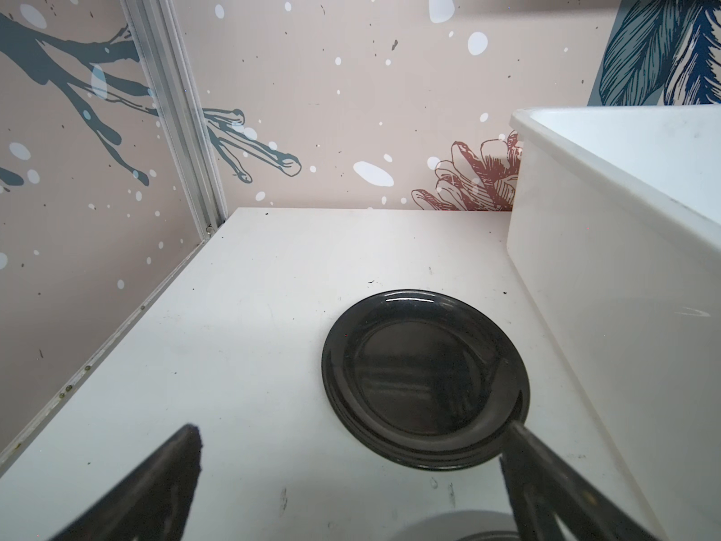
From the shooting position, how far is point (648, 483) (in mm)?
173

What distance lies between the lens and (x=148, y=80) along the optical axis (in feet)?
1.240

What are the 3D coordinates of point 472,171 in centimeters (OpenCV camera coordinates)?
(16.5, -13.8, 45.8)

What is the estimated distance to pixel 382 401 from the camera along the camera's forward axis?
222mm

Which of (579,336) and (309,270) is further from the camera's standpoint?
(309,270)

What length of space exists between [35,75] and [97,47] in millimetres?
81

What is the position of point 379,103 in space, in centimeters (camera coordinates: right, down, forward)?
(2.5, -21.7, 41.7)

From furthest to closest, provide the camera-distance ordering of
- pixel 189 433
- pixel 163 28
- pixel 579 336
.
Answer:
1. pixel 163 28
2. pixel 579 336
3. pixel 189 433

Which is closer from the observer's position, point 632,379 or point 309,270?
point 632,379

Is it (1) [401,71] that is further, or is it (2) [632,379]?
(1) [401,71]

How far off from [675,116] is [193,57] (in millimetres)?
563

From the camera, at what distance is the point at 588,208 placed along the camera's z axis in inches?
7.96

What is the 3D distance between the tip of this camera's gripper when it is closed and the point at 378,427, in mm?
114

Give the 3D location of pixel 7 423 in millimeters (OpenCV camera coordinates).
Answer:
(-301, 121, 249)

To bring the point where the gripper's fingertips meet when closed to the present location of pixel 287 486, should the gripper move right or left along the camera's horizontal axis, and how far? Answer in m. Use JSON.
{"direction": "left", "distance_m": 0.041}

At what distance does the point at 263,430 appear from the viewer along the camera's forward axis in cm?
21.3

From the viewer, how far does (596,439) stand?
0.209 meters

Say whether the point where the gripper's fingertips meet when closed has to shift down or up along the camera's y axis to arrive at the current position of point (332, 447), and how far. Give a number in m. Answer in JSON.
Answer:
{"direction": "down", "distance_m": 0.061}

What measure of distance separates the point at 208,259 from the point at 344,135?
0.249m

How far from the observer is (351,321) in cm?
26.7

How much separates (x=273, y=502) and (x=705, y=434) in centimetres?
21.2

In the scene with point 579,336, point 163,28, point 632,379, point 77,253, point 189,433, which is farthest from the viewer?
point 163,28

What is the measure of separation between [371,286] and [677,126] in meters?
0.345

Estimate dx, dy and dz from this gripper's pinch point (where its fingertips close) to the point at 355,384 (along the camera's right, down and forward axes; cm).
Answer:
(0.0, 3.1, 13.5)

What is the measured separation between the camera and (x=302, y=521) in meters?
0.173

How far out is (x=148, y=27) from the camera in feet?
1.167

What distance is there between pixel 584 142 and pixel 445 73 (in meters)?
0.182
